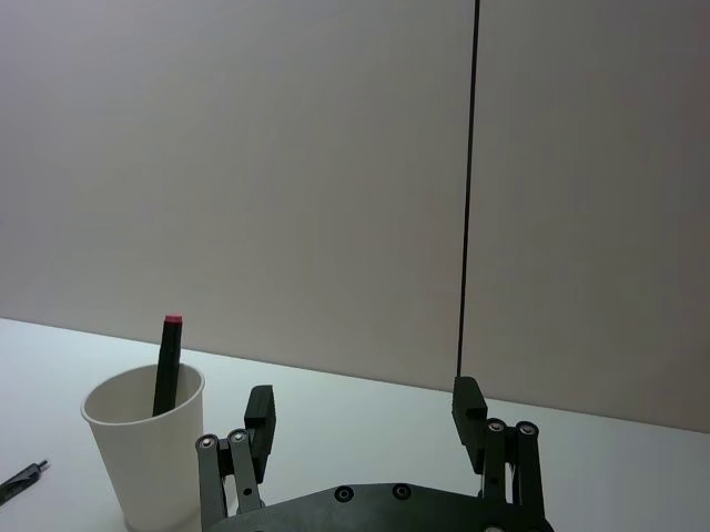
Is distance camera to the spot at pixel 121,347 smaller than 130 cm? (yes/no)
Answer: yes
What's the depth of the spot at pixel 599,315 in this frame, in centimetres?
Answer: Its depth is about 43.7 cm.
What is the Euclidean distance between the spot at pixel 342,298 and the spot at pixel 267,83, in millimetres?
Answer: approx 267 mm
